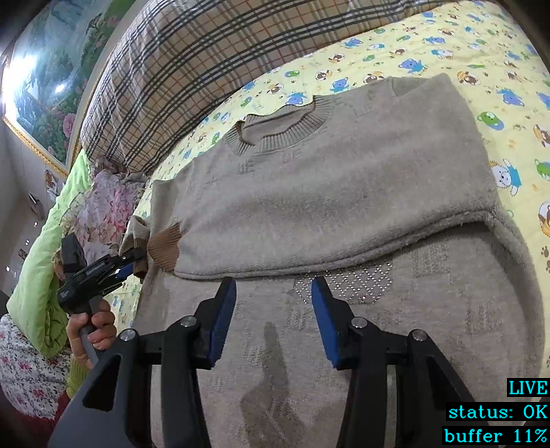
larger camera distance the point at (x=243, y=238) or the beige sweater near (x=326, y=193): the point at (x=243, y=238)
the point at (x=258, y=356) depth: 14.7 centimetres
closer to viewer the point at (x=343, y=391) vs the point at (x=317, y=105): the point at (x=343, y=391)
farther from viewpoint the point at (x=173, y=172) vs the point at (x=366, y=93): the point at (x=173, y=172)
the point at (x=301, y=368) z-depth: 12.4 centimetres
